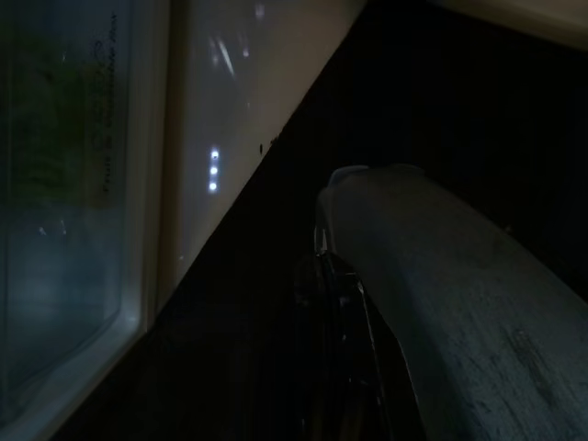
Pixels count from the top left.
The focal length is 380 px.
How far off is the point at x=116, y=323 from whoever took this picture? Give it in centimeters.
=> The depth is 34.8 centimeters.
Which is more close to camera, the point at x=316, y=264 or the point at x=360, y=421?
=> The point at x=360, y=421 is the nearer one.
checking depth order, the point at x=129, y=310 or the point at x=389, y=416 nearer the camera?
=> It's the point at x=389, y=416.
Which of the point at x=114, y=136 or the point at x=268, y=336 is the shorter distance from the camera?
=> The point at x=268, y=336.
